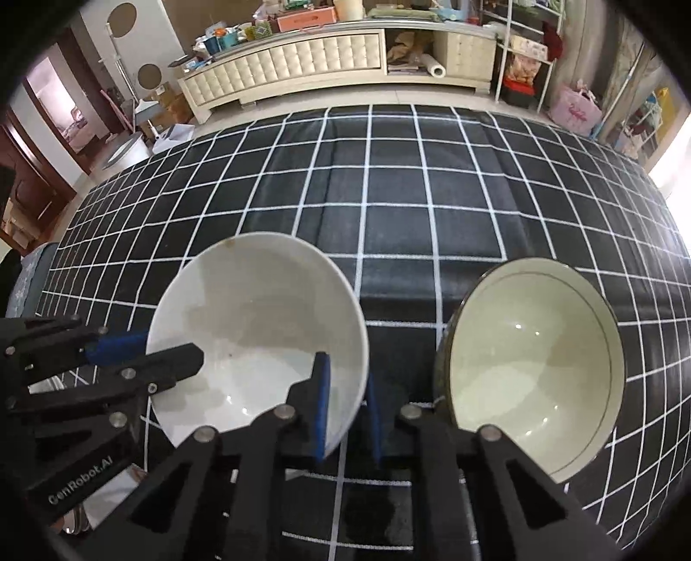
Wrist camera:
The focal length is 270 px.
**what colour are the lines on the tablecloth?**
white

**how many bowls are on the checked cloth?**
there are two bowls.

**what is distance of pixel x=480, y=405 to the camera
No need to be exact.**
116mm.

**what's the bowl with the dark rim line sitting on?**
it's sitting on the table covered with a grid-patterned cloth.

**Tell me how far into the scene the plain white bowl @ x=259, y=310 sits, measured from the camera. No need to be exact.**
141mm.

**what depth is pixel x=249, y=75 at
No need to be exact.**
931mm.

